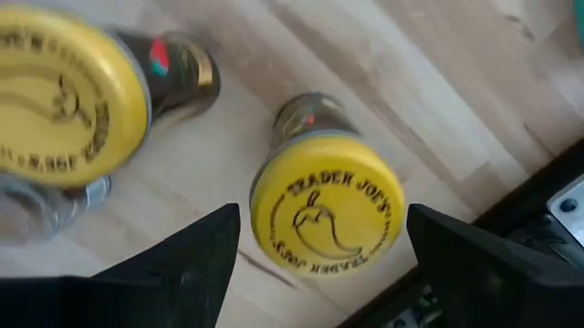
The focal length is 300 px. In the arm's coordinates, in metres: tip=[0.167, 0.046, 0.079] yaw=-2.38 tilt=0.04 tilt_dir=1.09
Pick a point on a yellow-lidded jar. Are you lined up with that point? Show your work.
Yellow-lidded jar: pixel (327, 205)
Where the gripper would land: (325, 216)
Gap right in the picture: about -0.001 m
Gap up in the picture: about 0.013 m
Picture right, in the arm's axes = (cos(yaw), sin(yaw)) = (cos(-2.38), sin(-2.38)) = (-0.724, -0.690)
Picture up, in the arm's axes = (-sin(yaw), cos(yaw)) = (0.690, -0.724)
Move = gap right * picture right + gap up * picture up = -0.001 * (-0.724, -0.690) + 0.013 * (0.690, -0.724) = (0.010, -0.009) m
New position = tip + move = (0.167, 0.046) + (0.010, -0.009) = (0.177, 0.037) m
Distance to move = sqrt(0.010^2 + (-0.009)^2) = 0.013 m
Lined up (within 0.02 m)? 0.013 < 0.02, so yes
